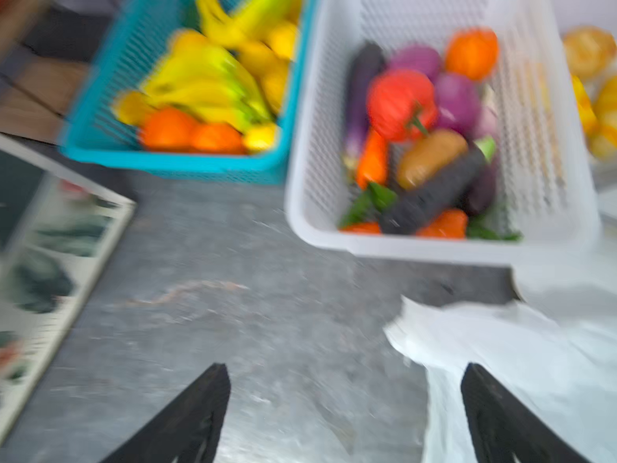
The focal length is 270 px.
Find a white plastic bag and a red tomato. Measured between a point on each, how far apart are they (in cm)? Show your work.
White plastic bag: pixel (575, 369), depth ≈ 23.4 cm
Red tomato: pixel (400, 103), depth ≈ 28.3 cm
Gap across the image ≈ 28.1 cm
Depth gap = 28.3 - 23.4 = 4.9 cm
Distance = sqrt(gap across the image^2 + depth gap^2) = sqrt(28.1^2 + 4.9^2) = 28.5 cm
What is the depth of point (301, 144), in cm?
26.8
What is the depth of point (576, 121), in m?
0.25
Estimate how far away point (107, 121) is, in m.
0.33
